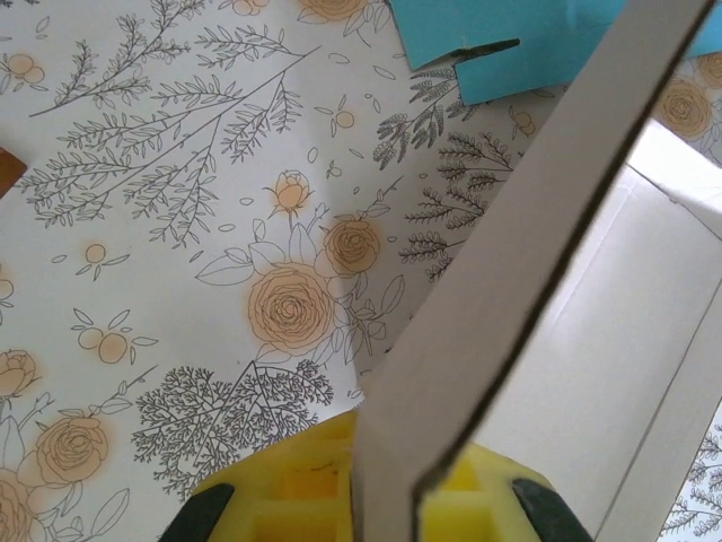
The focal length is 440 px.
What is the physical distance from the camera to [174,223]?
20.1 centimetres

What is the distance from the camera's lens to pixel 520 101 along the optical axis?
0.244 meters

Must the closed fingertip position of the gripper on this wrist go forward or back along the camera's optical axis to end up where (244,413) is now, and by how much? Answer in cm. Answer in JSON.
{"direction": "forward", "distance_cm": 10.1}

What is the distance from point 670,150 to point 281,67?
199 millimetres

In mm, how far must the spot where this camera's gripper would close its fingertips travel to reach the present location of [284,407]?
114

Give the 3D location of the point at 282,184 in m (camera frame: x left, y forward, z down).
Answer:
(0.040, 0.213, -0.042)

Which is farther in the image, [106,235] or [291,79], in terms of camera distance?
[291,79]

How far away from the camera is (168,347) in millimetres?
193

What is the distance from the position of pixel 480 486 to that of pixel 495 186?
0.634 ft

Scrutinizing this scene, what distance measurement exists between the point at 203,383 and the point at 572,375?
0.177 metres

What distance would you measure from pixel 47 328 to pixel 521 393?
0.711ft

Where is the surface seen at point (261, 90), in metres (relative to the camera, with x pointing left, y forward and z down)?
(0.052, 0.217, -0.090)

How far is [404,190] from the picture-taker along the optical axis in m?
0.223

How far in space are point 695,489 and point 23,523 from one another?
314 millimetres

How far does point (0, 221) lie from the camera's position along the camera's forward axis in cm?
18.8

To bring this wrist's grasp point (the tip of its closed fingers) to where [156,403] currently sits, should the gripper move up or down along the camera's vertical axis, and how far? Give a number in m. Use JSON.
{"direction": "down", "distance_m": 0.023}

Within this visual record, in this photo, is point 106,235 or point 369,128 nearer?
point 106,235

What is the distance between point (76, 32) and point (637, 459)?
0.344 metres

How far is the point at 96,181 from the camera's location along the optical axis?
0.197 meters

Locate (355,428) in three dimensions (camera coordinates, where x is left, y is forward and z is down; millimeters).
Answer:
(2, 81, 29)

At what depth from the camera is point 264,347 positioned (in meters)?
0.200

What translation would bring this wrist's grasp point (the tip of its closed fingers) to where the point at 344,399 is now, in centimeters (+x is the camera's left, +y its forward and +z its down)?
(1.1, 10.9, 2.4)

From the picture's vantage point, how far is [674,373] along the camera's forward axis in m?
0.227

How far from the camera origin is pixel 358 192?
0.219 m
